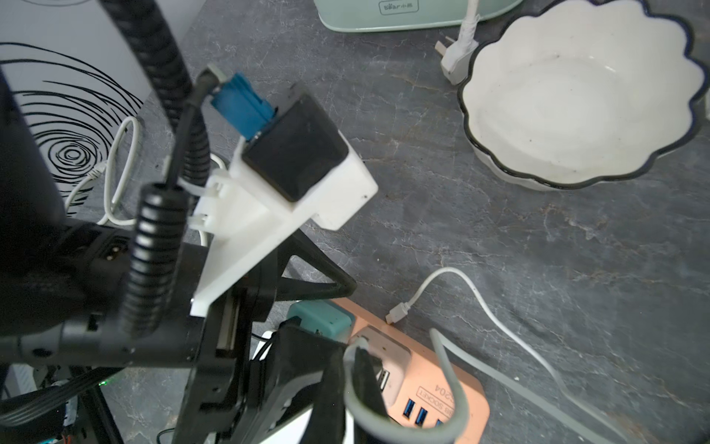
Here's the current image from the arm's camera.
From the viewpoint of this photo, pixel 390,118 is 10.5 inches away.
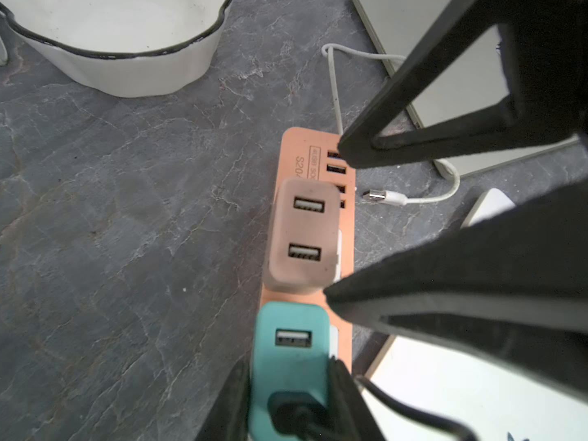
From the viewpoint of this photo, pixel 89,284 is 5.8 inches away.
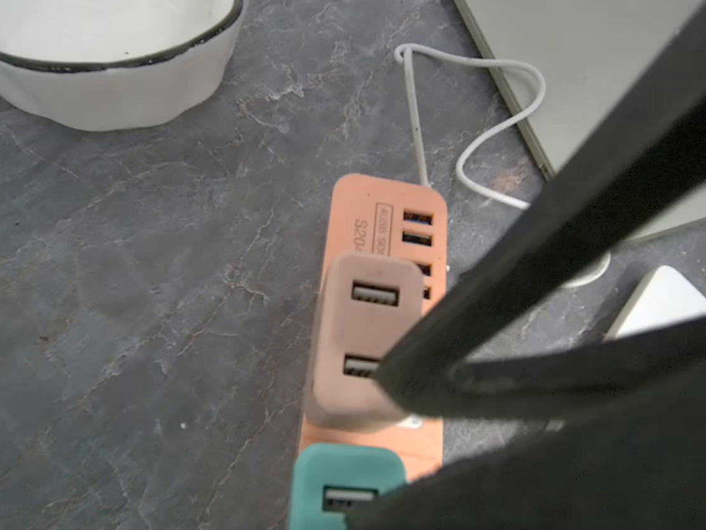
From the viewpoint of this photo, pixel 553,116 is 10.1 inches away.
